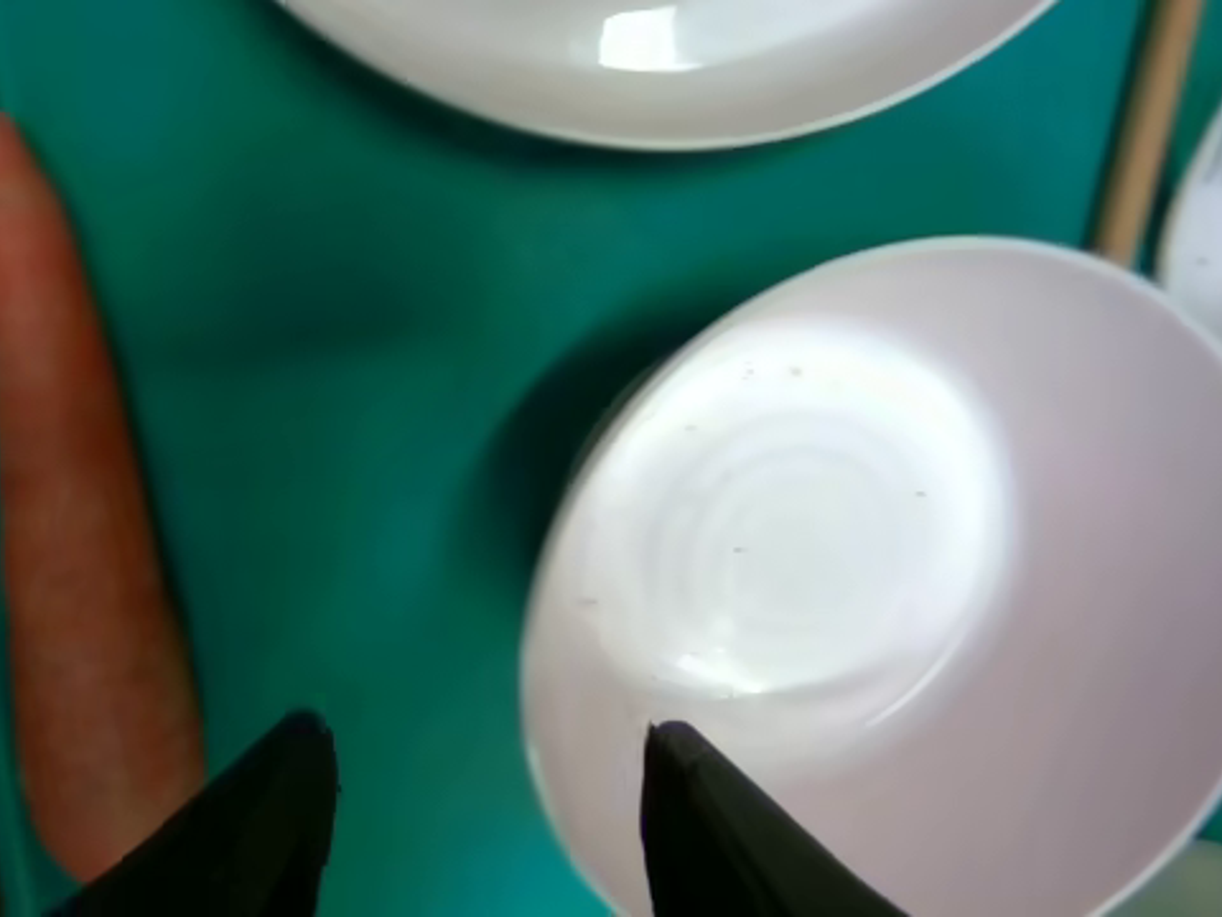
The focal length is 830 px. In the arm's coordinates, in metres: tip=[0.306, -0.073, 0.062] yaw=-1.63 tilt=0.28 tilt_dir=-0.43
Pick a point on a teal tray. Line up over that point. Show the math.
Teal tray: pixel (395, 276)
Where the gripper would land: (450, 569)
Gap right in the image ≈ -0.010 m
Gap up in the image ≈ 0.055 m
Image right, in the arm's axes = (cos(yaw), sin(yaw)) = (cos(-1.63), sin(-1.63)) = (-0.059, -0.998)
Image up, in the arm's axes = (-sin(yaw), cos(yaw)) = (0.998, -0.059)
Move = gap right · image right + gap up · image up = -0.010 · (-0.059, -0.998) + 0.055 · (0.998, -0.059) = (0.055, 0.007) m
Target = tip + move = (0.306, -0.073) + (0.055, 0.007) = (0.361, -0.066) m
Distance to move = √(0.055² + 0.007²) = 0.055 m
Lined up already (within 0.02 m)? 0.055 ≥ 0.02, so no
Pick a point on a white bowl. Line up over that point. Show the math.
White bowl: pixel (922, 561)
Where the gripper would land: (450, 569)
Gap right in the image ≈ 0.095 m
Gap up in the image ≈ 0.001 m
Image right, in the arm's axes = (cos(yaw), sin(yaw)) = (cos(-1.63), sin(-1.63)) = (-0.059, -0.998)
Image up, in the arm's axes = (-sin(yaw), cos(yaw)) = (0.998, -0.059)
Move = gap right · image right + gap up · image up = 0.095 · (-0.059, -0.998) + 0.001 · (0.998, -0.059) = (-0.005, -0.095) m
Target = tip + move = (0.306, -0.073) + (-0.005, -0.095) = (0.301, -0.168) m
Distance to move = √((-0.005)² + (-0.095)²) = 0.095 m
Lined up already (within 0.02 m)? 0.095 ≥ 0.02, so no
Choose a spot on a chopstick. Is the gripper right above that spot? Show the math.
Chopstick: pixel (1136, 138)
Where the gripper would land: (450, 569)
Gap right in the image ≈ 0.125 m
Gap up in the image ≈ 0.083 m
Image right, in the arm's axes = (cos(yaw), sin(yaw)) = (cos(-1.63), sin(-1.63)) = (-0.059, -0.998)
Image up, in the arm's axes = (-sin(yaw), cos(yaw)) = (0.998, -0.059)
Move = gap right · image right + gap up · image up = 0.125 · (-0.059, -0.998) + 0.083 · (0.998, -0.059) = (0.075, -0.130) m
Target = tip + move = (0.306, -0.073) + (0.075, -0.130) = (0.381, -0.203) m
Distance to move = √(0.075² + (-0.130)²) = 0.150 m
Lined up (within 0.02 m)? 0.150 ≥ 0.02, so no
